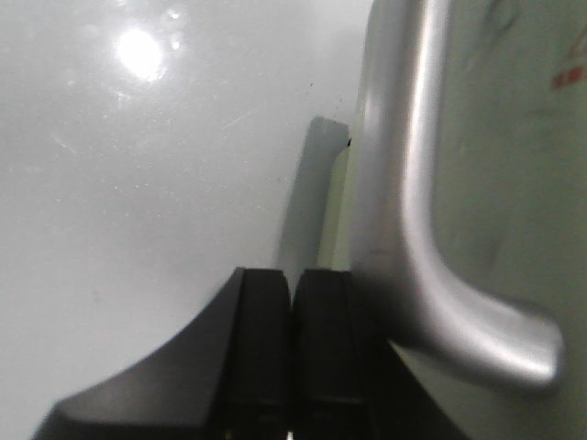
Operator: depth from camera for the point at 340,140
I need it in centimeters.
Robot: 35.2 cm.
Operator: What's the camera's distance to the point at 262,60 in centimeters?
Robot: 33.8 cm.
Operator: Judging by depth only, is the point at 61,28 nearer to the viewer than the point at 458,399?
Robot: Nope.
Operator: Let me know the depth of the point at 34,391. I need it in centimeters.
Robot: 24.6 cm.
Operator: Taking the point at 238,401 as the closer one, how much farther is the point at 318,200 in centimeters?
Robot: 26.4 cm.
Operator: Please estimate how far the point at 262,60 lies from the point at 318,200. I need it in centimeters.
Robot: 11.3 cm.
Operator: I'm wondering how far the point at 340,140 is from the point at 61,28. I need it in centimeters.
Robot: 20.4 cm.
